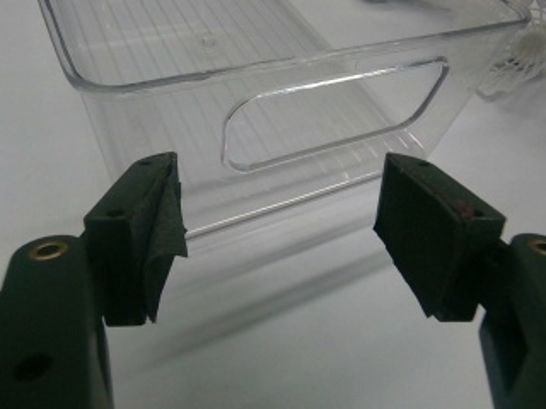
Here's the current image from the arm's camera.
Question: Give me the range from the camera to pixel (386, 125).
(A) 0.047 meters
(B) 0.214 meters
(C) 0.100 meters
(D) 0.459 meters
Answer: B

Question: Need depth of pixel (72, 242) from the camera.
(A) 0.148 meters
(B) 0.073 meters
(C) 0.211 meters
(D) 0.104 meters
Answer: B

Question: What distance separates pixel (442, 45) from the camera?
(A) 0.124 meters
(B) 0.060 meters
(C) 0.255 meters
(D) 0.029 meters
Answer: A

Question: Which one is closer to the lens, pixel (164, 311) or pixel (26, 166), in this image?
(A) pixel (164, 311)
(B) pixel (26, 166)
Answer: A

Question: What is the direct line distance between pixel (164, 311) and pixel (442, 45)?
(A) 0.135 meters
(B) 0.227 meters
(C) 0.047 meters
(D) 0.080 meters
Answer: A

Question: Work out how far pixel (173, 283) is from the camera's viewpoint.
(A) 0.295 meters
(B) 0.143 meters
Answer: B

Question: What is the true 3D distance from pixel (173, 283) to pixel (26, 166)?
(A) 0.131 meters
(B) 0.088 meters
Answer: B

